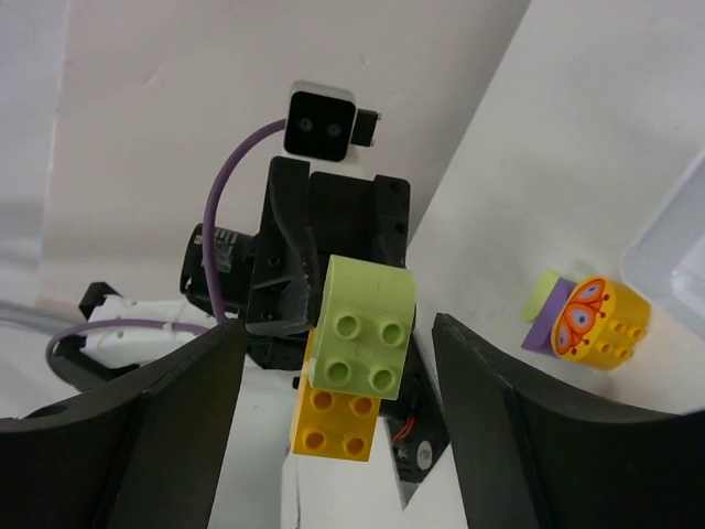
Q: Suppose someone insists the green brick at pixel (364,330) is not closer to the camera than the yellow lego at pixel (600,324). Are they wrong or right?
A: wrong
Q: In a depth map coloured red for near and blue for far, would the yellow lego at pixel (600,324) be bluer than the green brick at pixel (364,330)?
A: yes
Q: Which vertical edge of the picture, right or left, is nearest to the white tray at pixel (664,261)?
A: right
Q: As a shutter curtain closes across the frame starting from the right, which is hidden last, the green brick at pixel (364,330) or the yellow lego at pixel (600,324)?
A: the green brick
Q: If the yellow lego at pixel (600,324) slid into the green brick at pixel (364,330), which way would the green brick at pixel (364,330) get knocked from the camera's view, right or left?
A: left
